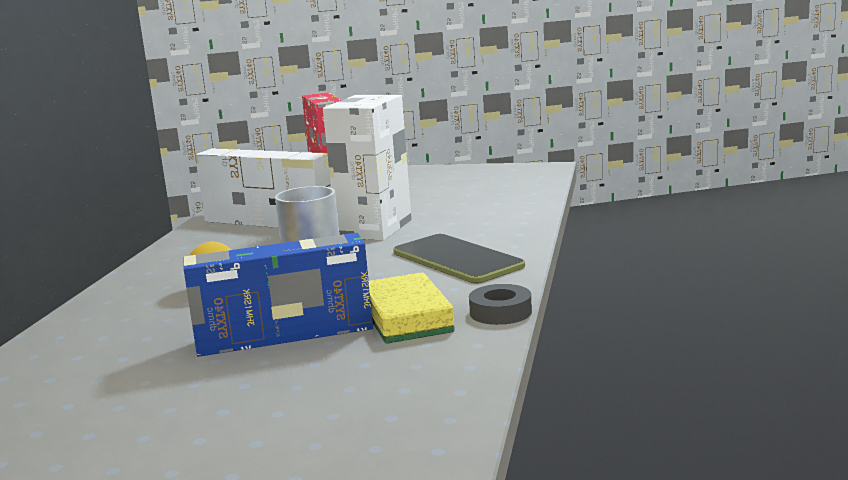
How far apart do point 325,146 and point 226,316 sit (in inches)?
17.63

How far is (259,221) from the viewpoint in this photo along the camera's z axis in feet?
4.327

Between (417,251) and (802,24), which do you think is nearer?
(417,251)

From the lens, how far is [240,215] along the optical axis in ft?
4.366

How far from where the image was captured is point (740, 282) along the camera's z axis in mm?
3396

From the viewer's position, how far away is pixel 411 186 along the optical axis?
147.0 centimetres

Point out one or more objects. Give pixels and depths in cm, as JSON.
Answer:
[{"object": "sponge", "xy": [409, 308], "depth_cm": 92.1}, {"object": "box", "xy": [254, 182], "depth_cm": 130.2}]

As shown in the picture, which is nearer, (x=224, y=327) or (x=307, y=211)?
(x=224, y=327)

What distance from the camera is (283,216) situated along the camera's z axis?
3.682 feet

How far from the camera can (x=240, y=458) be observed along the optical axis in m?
0.729

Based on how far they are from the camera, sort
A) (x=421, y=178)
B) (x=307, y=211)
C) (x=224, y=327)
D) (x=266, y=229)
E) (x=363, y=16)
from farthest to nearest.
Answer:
(x=363, y=16) > (x=421, y=178) > (x=266, y=229) > (x=307, y=211) > (x=224, y=327)

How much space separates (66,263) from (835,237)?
316.8cm

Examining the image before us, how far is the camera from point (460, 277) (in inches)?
41.91

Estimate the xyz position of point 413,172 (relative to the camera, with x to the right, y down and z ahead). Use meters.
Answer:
(-0.017, -0.108, 1.555)

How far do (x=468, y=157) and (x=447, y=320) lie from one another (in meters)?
3.389

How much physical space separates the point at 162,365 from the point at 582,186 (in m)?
3.674

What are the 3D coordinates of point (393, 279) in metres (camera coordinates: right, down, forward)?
(-0.031, 0.041, 1.001)

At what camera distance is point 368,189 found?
3.955ft
